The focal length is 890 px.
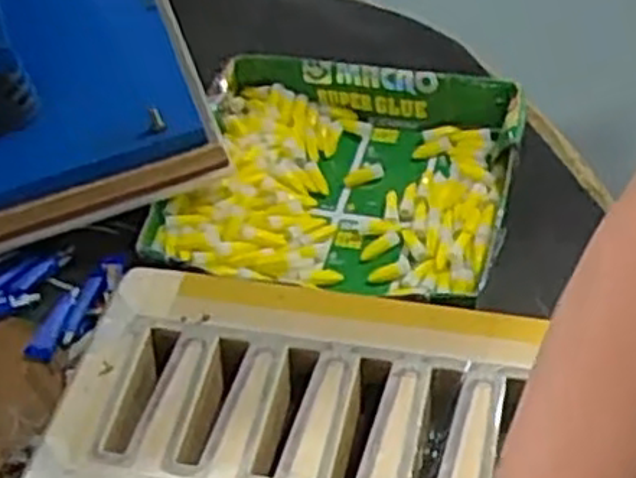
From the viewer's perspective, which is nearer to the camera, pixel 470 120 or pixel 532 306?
pixel 532 306

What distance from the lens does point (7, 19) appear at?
73.2 centimetres

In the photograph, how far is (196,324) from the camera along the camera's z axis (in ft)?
2.06

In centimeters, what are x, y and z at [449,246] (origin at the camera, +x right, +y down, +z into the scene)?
(9.8, 0.5, 65.9)

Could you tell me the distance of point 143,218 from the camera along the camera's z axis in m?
0.73

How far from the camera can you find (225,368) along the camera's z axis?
0.61 metres

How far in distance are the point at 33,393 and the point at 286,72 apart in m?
0.33

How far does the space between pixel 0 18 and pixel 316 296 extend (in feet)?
1.00

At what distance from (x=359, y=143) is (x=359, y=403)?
255 mm

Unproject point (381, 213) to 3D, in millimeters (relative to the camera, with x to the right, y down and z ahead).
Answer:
(52, -20, 719)

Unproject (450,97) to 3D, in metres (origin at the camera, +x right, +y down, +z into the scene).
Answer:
(0.111, -0.115, 0.744)

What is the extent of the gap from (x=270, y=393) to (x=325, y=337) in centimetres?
5.4

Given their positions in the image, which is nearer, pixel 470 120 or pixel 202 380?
pixel 202 380

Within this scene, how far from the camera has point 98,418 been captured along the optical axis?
1.952 feet

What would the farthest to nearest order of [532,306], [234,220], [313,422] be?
1. [234,220]
2. [532,306]
3. [313,422]

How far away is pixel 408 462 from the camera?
0.53m

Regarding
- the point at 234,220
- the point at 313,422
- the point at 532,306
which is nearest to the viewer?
the point at 313,422

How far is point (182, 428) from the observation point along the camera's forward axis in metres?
0.58

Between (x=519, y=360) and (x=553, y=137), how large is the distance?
0.825 feet

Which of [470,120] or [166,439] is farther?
[470,120]

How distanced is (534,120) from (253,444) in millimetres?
373

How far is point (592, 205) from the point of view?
68.5 cm

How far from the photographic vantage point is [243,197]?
72.1 centimetres
